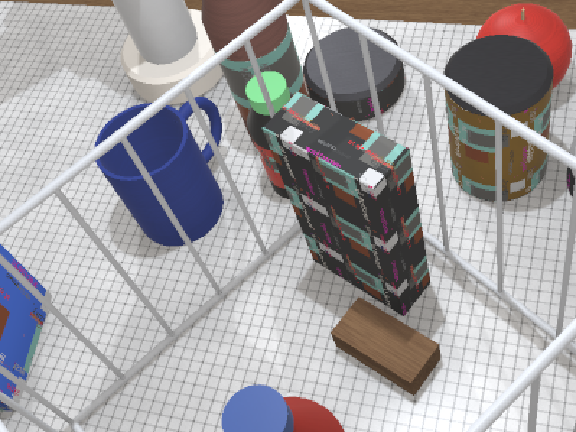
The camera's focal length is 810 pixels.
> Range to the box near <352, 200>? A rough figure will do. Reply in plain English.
About 49 centimeters from the camera.
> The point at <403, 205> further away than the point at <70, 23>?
No
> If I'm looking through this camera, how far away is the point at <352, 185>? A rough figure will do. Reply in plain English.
Approximately 47 centimeters.
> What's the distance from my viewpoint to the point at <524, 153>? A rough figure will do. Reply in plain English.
Close to 57 centimeters.
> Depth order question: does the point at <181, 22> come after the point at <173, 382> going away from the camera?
Yes
